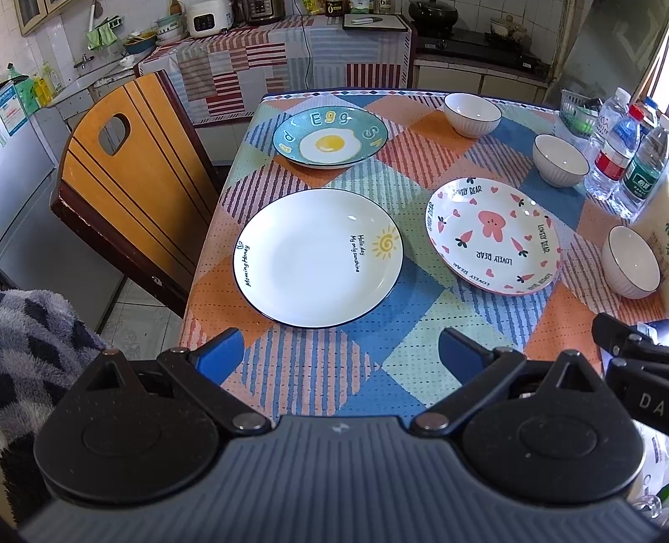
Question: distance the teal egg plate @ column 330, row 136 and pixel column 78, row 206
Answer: 17.2 inches

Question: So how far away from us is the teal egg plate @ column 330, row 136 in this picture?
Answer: 21.6 inches

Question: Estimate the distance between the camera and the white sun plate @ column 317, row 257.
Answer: 15.4 inches

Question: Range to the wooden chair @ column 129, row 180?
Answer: 16.7 inches

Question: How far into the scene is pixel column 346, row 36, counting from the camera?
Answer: 43.7 inches

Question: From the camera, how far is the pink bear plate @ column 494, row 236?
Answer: 15.7 inches

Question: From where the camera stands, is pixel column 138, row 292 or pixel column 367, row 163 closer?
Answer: pixel column 367, row 163

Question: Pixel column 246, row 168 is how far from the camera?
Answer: 20.4 inches

